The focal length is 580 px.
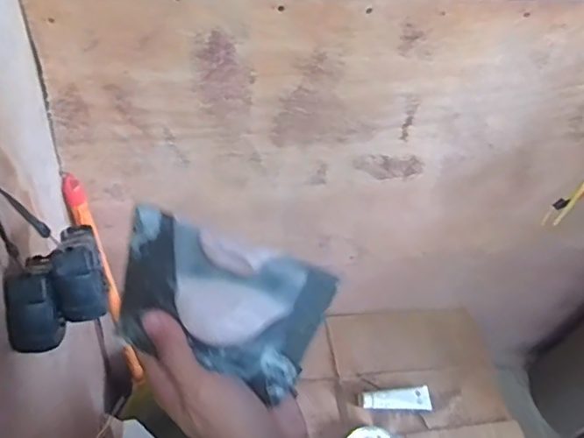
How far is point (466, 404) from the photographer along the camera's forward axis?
4.292ft

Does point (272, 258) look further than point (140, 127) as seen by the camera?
No

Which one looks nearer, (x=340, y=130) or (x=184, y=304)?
(x=184, y=304)

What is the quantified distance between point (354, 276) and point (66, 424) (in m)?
0.616

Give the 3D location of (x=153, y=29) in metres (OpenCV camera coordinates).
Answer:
(-0.159, -0.219, 0.671)

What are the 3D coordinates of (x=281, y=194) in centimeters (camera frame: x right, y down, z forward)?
(-1.7, -3.9, 95.5)

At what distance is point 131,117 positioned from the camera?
2.509 feet

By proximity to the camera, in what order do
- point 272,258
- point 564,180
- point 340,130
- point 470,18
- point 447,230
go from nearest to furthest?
1. point 272,258
2. point 470,18
3. point 340,130
4. point 564,180
5. point 447,230

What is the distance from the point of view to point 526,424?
1.734 meters

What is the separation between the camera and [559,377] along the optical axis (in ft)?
5.966

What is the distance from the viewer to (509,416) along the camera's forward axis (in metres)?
1.294

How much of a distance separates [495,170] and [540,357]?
1031 mm

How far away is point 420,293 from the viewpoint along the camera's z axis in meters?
1.378

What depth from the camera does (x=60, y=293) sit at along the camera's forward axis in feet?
1.754

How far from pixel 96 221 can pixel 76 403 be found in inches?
10.87

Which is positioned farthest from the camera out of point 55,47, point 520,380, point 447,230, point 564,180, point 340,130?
point 520,380

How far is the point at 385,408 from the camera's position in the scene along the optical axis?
1.239 metres

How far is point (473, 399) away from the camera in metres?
1.316

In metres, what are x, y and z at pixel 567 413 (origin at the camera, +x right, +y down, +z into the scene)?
(0.858, 0.607, 1.813)

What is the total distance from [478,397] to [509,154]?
24.34 inches

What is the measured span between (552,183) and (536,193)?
0.110 feet

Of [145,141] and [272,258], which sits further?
[145,141]

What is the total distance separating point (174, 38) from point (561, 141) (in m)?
0.677
